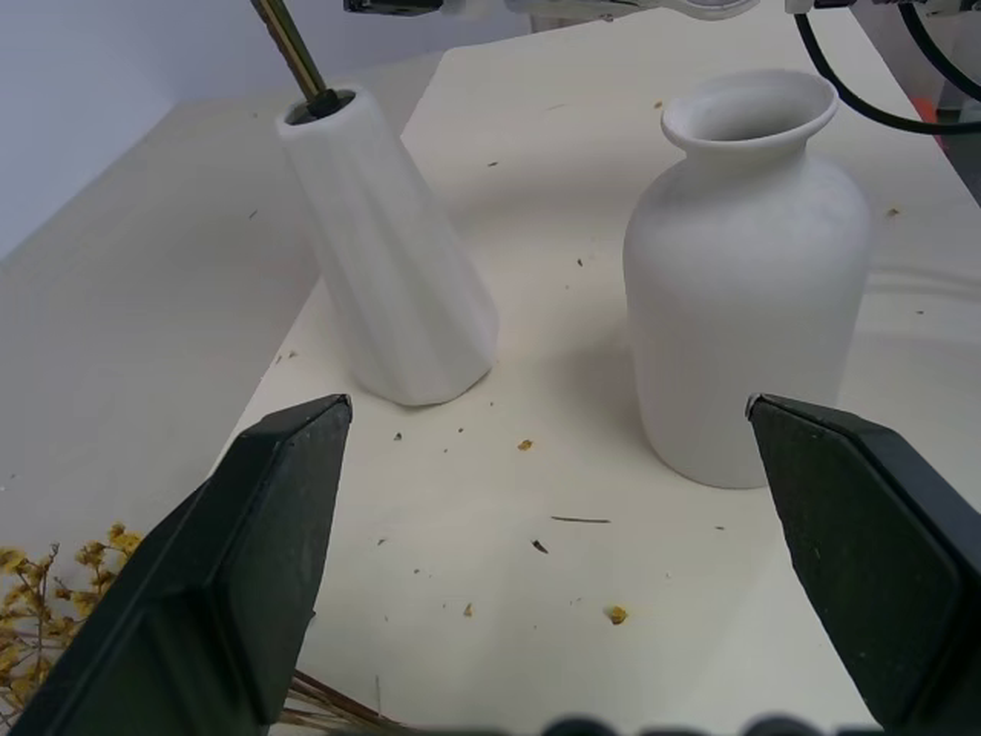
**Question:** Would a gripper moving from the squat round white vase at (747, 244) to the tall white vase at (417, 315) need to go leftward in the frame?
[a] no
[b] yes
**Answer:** b

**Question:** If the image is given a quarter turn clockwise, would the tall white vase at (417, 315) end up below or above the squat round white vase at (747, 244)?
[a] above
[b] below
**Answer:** a

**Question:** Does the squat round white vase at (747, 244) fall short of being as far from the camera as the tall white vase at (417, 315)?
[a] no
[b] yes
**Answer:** b

